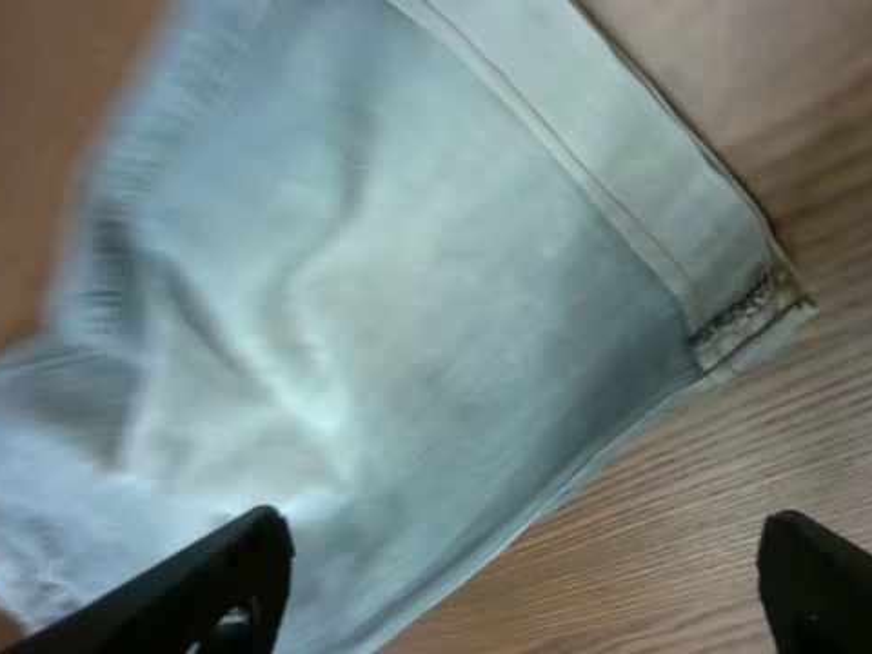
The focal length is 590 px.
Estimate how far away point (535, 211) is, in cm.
20.2
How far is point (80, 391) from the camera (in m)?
0.327
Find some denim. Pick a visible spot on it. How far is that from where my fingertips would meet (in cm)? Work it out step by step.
Where the fingertips would meet: pixel (521, 540), depth ~ 9.5 cm
Denim: pixel (426, 262), depth ~ 22.3 cm
Ahead = object depth - fingertip depth = 22.3 - 9.5 = 12.8 cm
Right of the fingertips ~ -3.6 cm
Down from the fingertips ~ -5.8 cm
Total distance = sqrt(ahead**2 + right**2 + down**2) = sqrt(12.8**2 + (-3.6)**2 + (-5.8)**2) = 14.5 cm
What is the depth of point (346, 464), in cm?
27.9
